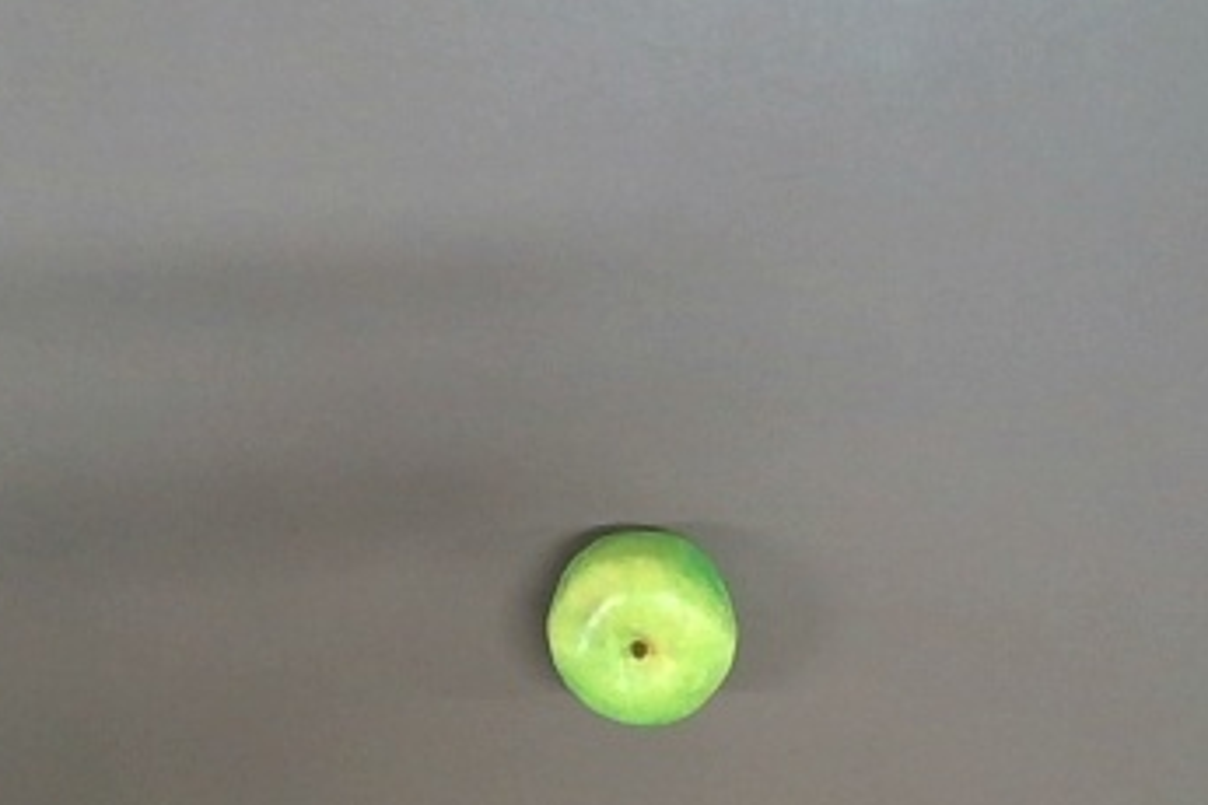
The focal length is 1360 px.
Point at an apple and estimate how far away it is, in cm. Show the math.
Pixel: (639, 617)
Edges: (642, 530), (642, 722)
Apparent span = 722 − 530 = 192 px
Real span ≈ 8.0 cm
Distance = focal length × real span ÷ apparent span = 1360 × 8.0 ÷ 192 = 56.7 cm
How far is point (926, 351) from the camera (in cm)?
59.3
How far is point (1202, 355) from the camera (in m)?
0.591
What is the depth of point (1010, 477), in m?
0.607
